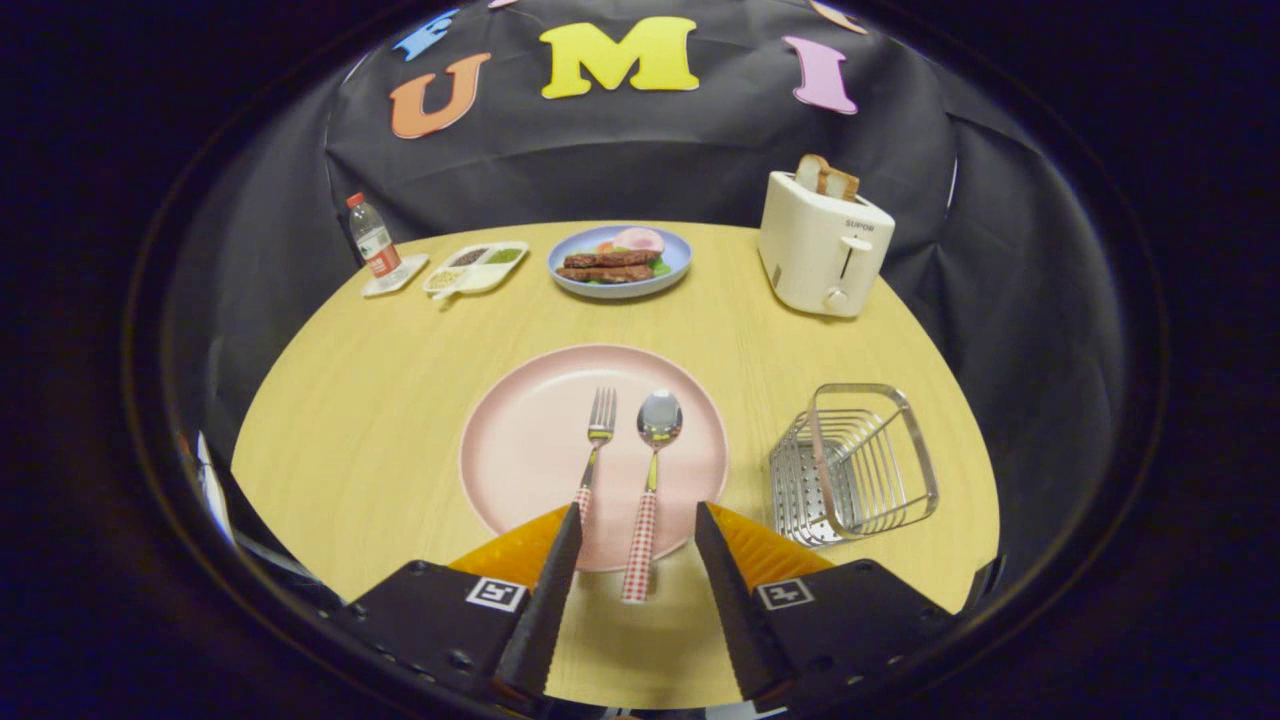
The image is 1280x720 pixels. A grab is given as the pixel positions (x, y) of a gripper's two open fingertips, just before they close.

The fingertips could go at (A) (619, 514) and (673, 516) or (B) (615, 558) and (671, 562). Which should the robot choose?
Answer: A

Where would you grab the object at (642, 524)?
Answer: [[625, 498], [672, 502]]

